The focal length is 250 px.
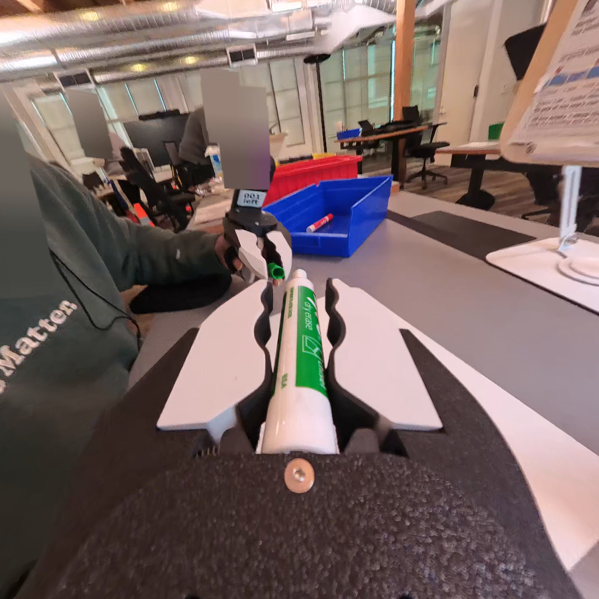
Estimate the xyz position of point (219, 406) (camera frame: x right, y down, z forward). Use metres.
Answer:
(-0.021, 0.028, 0.066)

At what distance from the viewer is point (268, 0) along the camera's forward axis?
12.713 ft

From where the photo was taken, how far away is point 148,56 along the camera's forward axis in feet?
14.405

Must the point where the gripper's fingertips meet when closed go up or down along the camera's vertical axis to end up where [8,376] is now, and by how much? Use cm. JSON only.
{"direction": "down", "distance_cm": 6.8}

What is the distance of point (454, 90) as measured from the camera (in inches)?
169.43

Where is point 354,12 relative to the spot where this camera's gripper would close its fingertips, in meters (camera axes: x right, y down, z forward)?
(0.924, -4.824, 4.094)

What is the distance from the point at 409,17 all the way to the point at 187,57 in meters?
4.065

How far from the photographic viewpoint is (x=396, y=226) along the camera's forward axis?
2.007 feet

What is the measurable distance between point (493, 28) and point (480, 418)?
5862 millimetres

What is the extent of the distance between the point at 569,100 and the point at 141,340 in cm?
65.3

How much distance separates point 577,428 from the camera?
0.632ft

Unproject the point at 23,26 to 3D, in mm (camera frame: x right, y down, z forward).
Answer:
(-3763, -3725, 3423)

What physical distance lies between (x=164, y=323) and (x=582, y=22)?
2.197 feet

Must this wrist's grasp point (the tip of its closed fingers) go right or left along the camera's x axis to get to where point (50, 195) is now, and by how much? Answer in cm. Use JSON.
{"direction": "left", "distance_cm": 30.2}

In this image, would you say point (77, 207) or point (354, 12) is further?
point (354, 12)

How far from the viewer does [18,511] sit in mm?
173

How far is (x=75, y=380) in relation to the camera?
0.805 ft

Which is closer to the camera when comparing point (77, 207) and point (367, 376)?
point (367, 376)

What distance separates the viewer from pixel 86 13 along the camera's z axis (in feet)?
11.473

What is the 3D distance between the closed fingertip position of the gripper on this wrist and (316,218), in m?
0.633

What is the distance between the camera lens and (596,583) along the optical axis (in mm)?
132

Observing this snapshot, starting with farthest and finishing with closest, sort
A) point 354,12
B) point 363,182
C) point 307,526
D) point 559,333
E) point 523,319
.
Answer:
point 354,12 → point 363,182 → point 523,319 → point 559,333 → point 307,526

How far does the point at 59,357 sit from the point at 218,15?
578.6cm

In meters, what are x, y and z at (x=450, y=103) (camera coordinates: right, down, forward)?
(2.659, -3.455, 4.421)

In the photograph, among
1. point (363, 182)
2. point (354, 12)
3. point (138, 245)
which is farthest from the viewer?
point (354, 12)

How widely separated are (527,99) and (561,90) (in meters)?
0.040

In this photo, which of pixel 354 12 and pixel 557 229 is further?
pixel 354 12
